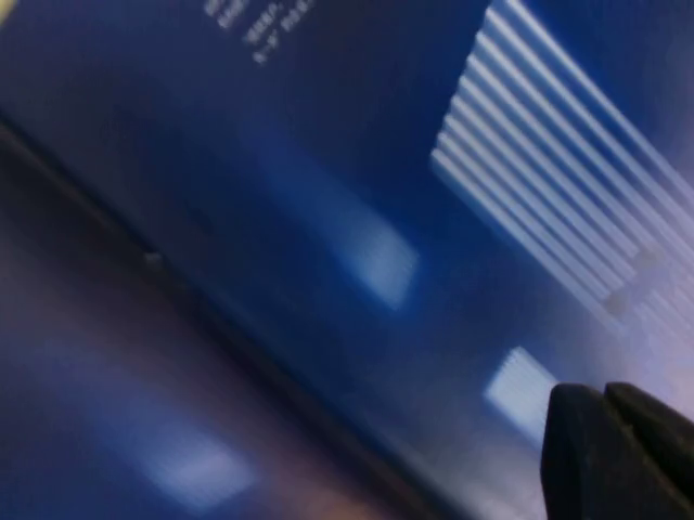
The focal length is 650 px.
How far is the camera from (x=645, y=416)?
0.317ft

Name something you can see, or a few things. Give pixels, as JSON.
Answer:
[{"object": "blue page", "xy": [357, 218]}]

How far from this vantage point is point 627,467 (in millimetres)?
83

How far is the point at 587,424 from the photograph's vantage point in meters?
0.095

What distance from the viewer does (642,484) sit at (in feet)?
0.259

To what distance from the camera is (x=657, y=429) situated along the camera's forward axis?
3.66 inches

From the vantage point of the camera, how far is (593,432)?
92 mm

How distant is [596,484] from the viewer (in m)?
0.080
